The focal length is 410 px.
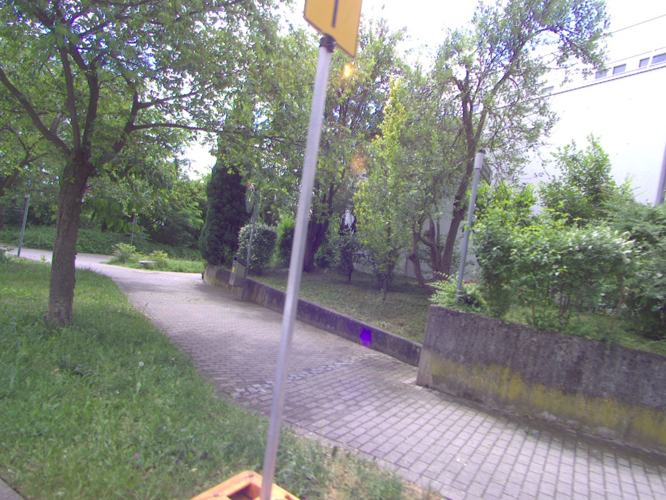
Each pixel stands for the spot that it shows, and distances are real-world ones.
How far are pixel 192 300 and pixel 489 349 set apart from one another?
7.95m

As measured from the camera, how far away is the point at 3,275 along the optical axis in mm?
10442

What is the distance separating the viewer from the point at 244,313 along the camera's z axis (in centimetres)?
944

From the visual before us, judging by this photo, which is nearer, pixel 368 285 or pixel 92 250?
pixel 368 285

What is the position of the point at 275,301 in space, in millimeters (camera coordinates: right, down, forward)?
(-1466, 1258, 10562)

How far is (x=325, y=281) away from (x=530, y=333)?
8.24 metres

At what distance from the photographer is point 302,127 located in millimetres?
1660

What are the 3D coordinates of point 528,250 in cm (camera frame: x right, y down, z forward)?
(222, 1, 460)

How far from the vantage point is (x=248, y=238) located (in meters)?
13.5

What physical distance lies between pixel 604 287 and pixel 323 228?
34.6ft

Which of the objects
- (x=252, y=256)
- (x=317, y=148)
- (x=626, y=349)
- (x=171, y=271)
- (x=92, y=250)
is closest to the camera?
(x=317, y=148)

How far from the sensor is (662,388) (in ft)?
12.7

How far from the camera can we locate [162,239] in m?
31.0

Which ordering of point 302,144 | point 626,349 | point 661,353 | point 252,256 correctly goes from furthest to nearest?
point 252,256, point 661,353, point 626,349, point 302,144

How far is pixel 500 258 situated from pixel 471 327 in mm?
868

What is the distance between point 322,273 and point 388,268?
5.14 metres

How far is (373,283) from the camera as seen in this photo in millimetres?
12591

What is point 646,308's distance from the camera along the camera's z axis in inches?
218

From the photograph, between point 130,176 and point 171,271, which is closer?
point 130,176

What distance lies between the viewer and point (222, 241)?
15.3m

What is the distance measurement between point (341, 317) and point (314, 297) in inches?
91.1

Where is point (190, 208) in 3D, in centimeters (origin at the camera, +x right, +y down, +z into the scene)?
(-1142, -319, 3335)

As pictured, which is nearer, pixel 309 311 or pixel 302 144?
pixel 302 144
